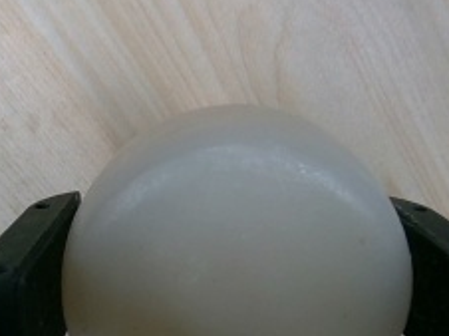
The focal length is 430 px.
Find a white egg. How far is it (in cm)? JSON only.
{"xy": [237, 263], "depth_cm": 7.2}
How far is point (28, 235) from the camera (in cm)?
7.7
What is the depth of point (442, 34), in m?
0.139
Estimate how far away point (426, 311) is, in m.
0.079
